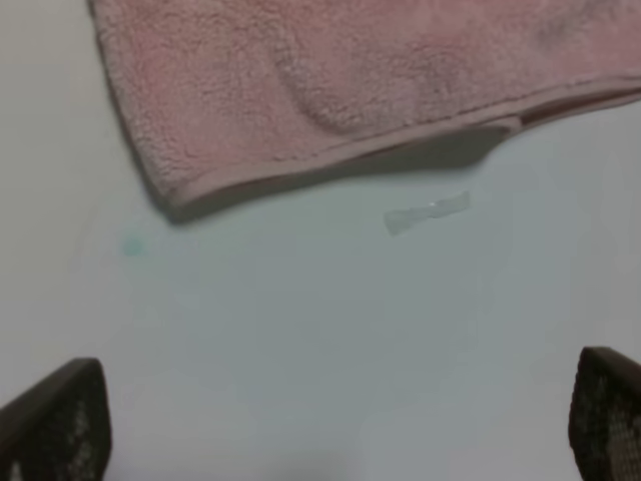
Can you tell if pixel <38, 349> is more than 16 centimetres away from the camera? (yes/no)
Yes.

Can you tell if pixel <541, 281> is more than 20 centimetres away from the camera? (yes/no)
Yes.

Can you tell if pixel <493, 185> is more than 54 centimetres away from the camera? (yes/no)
No.

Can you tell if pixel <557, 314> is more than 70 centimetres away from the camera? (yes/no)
No.

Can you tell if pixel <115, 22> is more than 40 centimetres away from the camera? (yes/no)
No.

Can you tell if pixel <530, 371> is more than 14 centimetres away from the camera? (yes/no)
Yes.

